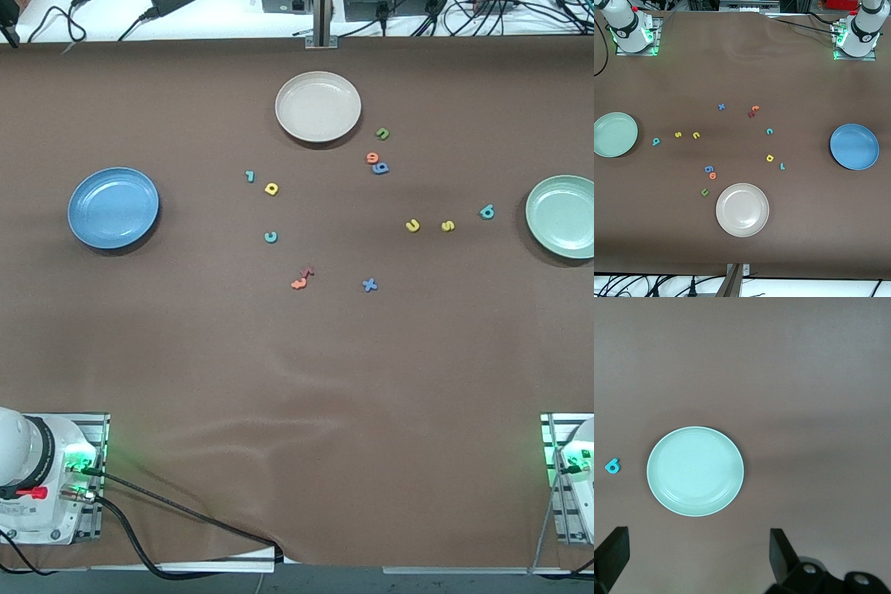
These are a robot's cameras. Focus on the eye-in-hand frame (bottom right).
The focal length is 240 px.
Check whether the width of the green plate at (695, 471) is under 100 mm. Answer: No.
